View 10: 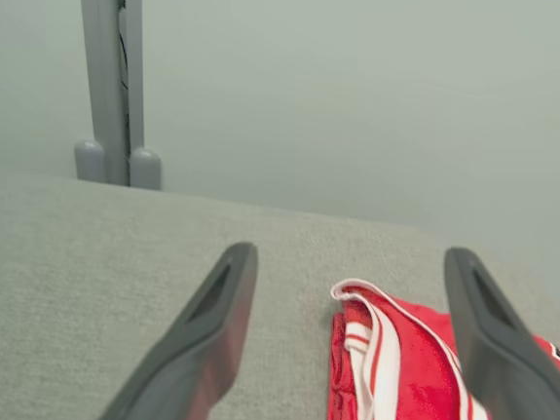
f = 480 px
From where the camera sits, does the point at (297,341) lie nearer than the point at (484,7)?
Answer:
Yes.
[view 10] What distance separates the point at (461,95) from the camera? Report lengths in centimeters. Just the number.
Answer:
57.7
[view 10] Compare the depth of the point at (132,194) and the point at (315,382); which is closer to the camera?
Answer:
point at (315,382)
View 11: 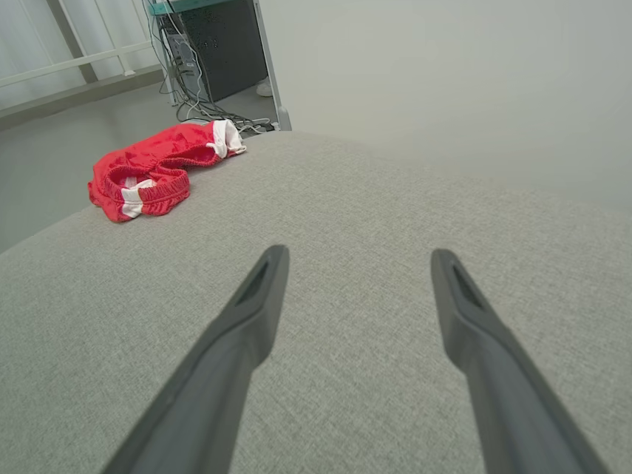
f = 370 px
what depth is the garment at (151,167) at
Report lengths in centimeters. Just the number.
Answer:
47.1
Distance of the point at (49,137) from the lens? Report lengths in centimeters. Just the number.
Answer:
226.9
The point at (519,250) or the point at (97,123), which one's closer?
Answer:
point at (519,250)
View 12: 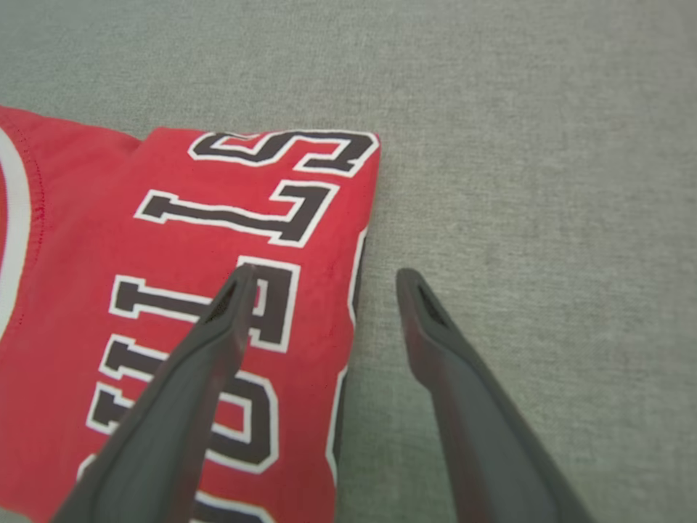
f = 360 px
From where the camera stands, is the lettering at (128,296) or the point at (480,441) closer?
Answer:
point at (480,441)
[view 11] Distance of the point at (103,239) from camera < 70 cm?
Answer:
Yes.
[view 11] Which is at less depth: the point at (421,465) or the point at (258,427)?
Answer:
point at (421,465)
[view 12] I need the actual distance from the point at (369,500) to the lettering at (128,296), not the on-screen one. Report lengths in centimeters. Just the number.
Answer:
10.2
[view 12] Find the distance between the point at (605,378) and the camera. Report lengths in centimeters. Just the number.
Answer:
11.7
